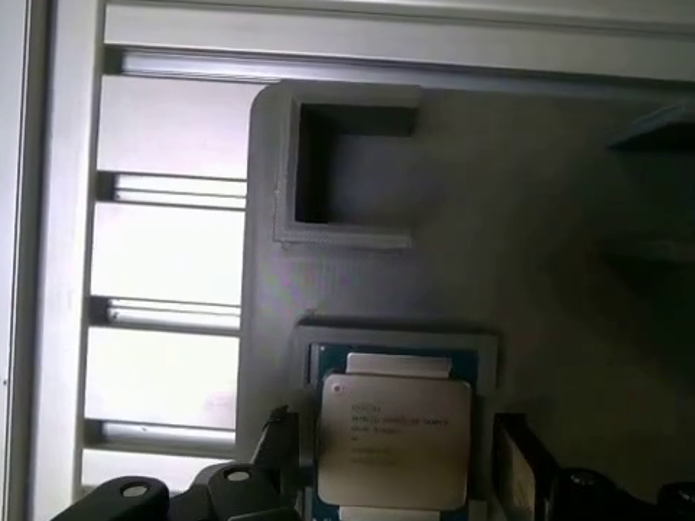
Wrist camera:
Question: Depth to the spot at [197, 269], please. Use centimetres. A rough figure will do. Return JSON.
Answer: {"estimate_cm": 18}

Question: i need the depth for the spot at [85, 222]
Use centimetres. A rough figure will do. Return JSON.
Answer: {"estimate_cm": 18}

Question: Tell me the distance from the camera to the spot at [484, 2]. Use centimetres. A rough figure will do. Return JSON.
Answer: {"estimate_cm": 17}

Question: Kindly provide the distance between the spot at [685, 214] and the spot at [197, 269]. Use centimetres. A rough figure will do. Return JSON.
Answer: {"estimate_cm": 15}

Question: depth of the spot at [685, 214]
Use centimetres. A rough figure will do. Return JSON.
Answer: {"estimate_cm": 17}

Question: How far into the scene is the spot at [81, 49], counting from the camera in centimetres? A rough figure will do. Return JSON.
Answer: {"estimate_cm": 18}

